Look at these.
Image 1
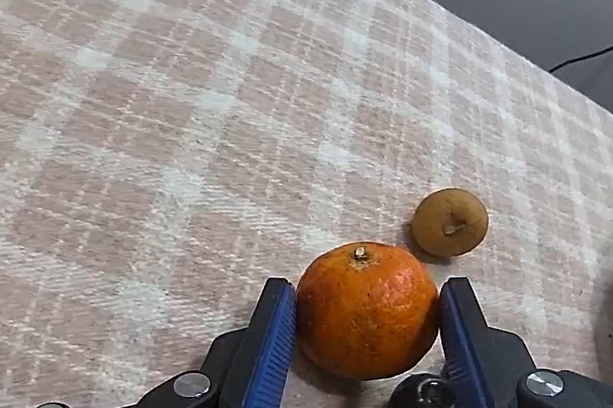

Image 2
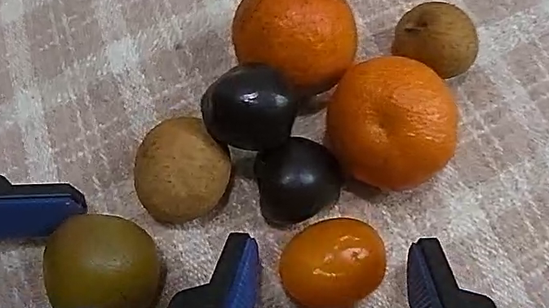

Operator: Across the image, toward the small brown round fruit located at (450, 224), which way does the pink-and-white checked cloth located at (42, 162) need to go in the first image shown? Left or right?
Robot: right
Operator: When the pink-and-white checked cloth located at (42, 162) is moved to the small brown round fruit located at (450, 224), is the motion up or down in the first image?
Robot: down
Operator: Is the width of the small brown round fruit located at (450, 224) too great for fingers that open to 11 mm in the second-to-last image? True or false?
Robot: true
